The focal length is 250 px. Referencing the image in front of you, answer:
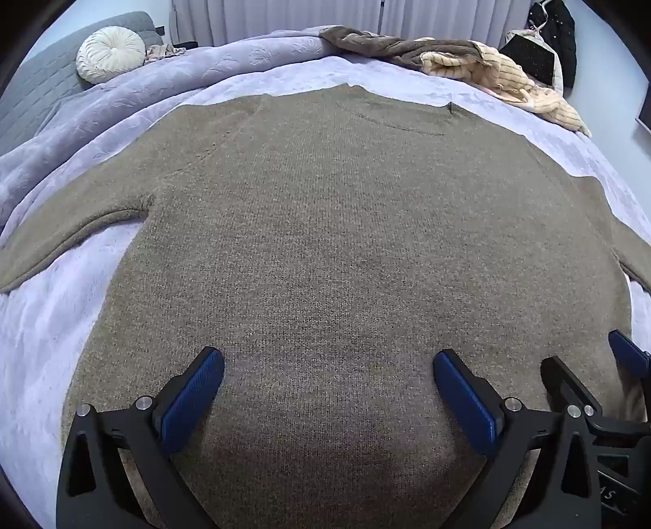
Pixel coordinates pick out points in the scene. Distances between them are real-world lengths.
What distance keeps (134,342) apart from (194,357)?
3.5cm

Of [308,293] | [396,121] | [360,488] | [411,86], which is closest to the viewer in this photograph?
[360,488]

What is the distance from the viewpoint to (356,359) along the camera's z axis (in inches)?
3.63

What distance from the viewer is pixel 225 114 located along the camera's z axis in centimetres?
19.8

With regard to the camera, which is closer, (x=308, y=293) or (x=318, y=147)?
(x=308, y=293)

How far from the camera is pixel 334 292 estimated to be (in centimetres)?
10.9

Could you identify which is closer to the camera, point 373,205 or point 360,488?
point 360,488

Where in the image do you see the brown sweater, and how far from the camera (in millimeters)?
[346,243], 124 millimeters

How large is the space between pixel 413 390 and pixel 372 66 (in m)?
0.566

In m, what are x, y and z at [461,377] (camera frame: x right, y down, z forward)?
(0.048, 0.036, 0.076)

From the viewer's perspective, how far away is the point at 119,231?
12.8 cm

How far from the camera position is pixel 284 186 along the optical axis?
0.144 metres

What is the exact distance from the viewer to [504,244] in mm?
128

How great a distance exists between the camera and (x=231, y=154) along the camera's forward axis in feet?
0.522

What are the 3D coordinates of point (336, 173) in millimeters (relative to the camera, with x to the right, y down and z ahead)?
(6, -68, 153)

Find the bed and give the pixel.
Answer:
(49, 325)

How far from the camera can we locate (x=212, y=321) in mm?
98

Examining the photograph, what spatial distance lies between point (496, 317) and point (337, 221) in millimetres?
97

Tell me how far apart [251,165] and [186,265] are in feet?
0.276
